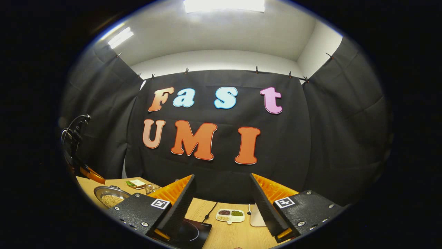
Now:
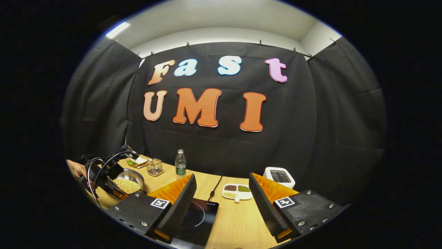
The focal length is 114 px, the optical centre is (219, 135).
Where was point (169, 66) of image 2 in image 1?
[168, 94]
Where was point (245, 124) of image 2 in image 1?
[239, 158]
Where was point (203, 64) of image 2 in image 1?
[201, 96]
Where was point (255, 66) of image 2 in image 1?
[250, 98]
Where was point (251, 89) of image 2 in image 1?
[246, 123]
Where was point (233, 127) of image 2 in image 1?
[228, 160]
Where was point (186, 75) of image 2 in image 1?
[185, 106]
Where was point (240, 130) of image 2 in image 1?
[234, 163]
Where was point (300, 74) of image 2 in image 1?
[294, 101]
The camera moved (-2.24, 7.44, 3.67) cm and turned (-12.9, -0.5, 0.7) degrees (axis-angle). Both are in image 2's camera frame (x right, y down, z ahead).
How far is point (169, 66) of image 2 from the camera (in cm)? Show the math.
Same point in image 1: (168, 94)
Lens distortion: too large to triangulate
Depth ≈ 71.3 cm
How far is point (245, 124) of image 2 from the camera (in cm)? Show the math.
Same point in image 1: (239, 158)
Lens distortion: small
Corrected for the turn = (239, 158) rotated by (12.9, 0.5, -0.7) degrees = (240, 132)
Parallax in y = 132 − 124 = 8 px, too small to triangulate
Depth ≈ 67.2 cm
